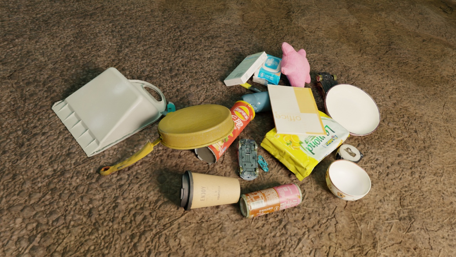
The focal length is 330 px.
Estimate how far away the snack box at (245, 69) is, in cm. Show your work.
Edges: (263, 51), (230, 86)
Physical size across the line of sight ≈ 16.1 cm
Size in the image = √((263 − 230)² + (86 − 51)²) = 48 px
Depth = focal length × physical size ÷ size in the image = 330 × 16.1 ÷ 48 = 110.7 cm
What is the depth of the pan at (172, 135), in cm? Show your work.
Edges: (101, 168), (232, 130)
Physical size across the line of sight ≈ 34.7 cm
Size in the image = √((232 − 101)² + (168 − 130)²) = 136 px
Depth = focal length × physical size ÷ size in the image = 330 × 34.7 ÷ 136 = 84.2 cm
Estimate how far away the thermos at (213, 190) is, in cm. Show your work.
Edges: (180, 189), (239, 196)
Physical size across the line of sight ≈ 14.0 cm
Size in the image = √((239 − 180)² + (196 − 189)²) = 59 px
Depth = focal length × physical size ÷ size in the image = 330 × 14.0 ÷ 59 = 78.3 cm
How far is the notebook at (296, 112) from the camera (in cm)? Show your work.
Edges: (268, 85), (326, 134)
Physical size across the line of sight ≈ 22.5 cm
Size in the image = √((326 − 268)² + (134 − 85)²) = 76 px
Depth = focal length × physical size ÷ size in the image = 330 × 22.5 ÷ 76 = 97.7 cm
